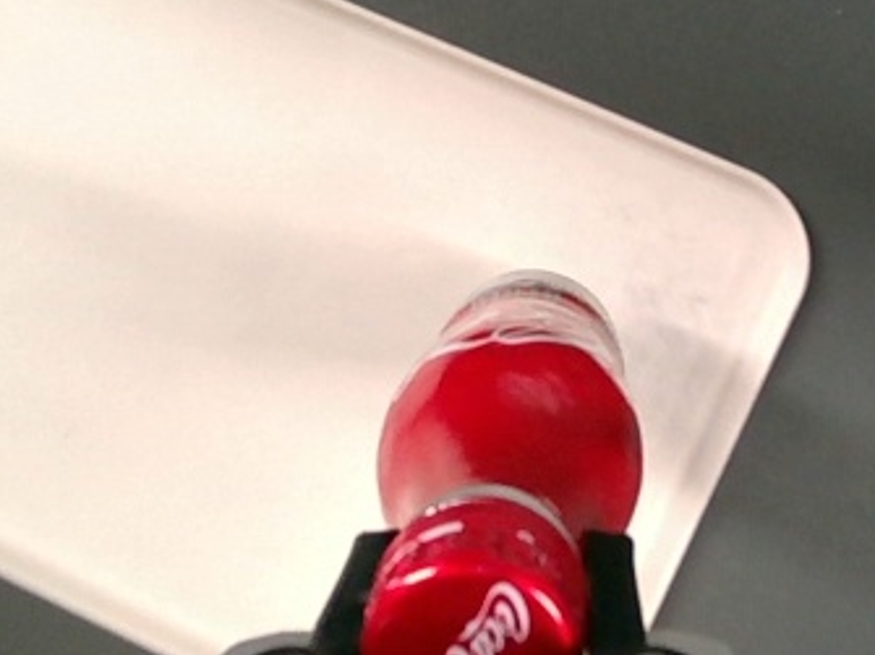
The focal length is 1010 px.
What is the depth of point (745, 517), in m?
0.382
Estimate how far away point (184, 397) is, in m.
0.402
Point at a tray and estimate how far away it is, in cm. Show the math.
Pixel: (144, 217)
Opposite edges: (125, 635), (384, 19)
Span in the image = sqrt((384 - 125)^2 + (635 - 19)^2) = 668 px
Physical span ≈ 27.2 cm
Depth = focal length * physical span / span in the image = 1010 * 27.2 / 668 = 41.1 cm
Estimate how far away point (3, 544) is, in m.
0.416
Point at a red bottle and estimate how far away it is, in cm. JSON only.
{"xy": [510, 442], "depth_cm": 17.1}
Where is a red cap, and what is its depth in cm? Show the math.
Pixel: (474, 624)
Opposite edges: (369, 604), (583, 640)
Span in the image = sqrt((583 - 369)^2 + (640 - 604)^2) = 217 px
Physical span ≈ 2.6 cm
Depth = focal length * physical span / span in the image = 1010 * 2.6 / 217 = 12.1 cm
